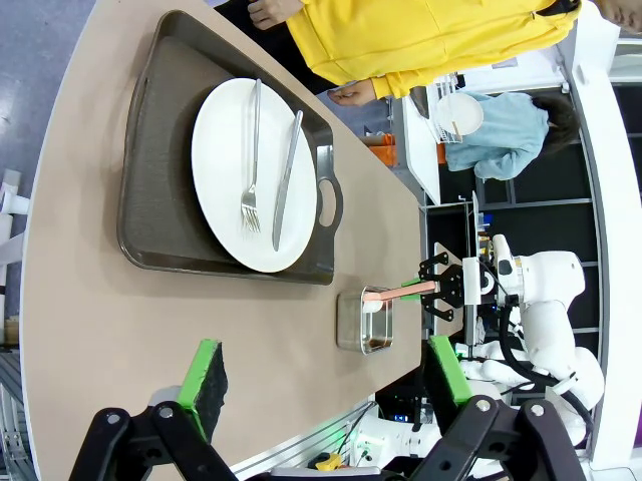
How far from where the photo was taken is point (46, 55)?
0.923m

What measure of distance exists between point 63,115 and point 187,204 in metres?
0.164

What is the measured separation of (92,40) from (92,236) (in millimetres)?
192

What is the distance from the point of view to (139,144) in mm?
319

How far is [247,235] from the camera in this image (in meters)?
0.437

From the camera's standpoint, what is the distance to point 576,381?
0.492m

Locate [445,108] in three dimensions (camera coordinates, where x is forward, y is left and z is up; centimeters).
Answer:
(181.8, -69.1, 75.3)

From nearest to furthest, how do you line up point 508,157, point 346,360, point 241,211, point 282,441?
point 241,211 → point 282,441 → point 346,360 → point 508,157

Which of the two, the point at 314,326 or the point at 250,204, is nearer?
the point at 250,204

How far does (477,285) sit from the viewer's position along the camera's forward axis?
0.536 metres

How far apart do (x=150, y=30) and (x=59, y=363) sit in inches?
13.70

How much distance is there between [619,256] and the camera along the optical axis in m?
3.048

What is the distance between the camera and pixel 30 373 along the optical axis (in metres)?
0.208

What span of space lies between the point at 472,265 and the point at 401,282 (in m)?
0.504

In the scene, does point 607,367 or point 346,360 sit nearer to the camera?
point 346,360

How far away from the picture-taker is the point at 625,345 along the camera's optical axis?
9.473 feet

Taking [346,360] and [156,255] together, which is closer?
[156,255]

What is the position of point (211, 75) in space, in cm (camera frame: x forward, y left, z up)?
(40.5, 13.5, 21.2)

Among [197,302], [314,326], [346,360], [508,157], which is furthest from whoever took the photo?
[508,157]

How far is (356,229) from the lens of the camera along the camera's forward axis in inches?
30.20

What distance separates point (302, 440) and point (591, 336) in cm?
422.8

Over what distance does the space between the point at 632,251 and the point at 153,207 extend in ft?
14.690

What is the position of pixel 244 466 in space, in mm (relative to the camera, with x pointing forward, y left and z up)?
(601, 145, -423)
